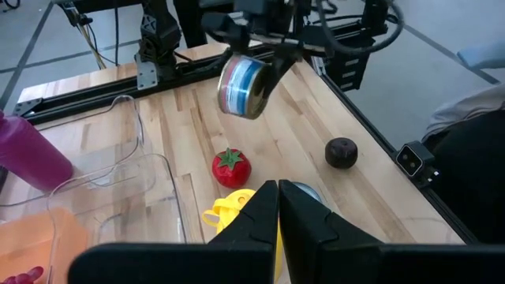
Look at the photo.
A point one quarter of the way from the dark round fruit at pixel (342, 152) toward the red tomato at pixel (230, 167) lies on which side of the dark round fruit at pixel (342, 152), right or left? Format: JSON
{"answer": "left"}

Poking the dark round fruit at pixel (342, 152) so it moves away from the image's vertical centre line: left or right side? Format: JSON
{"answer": "left"}

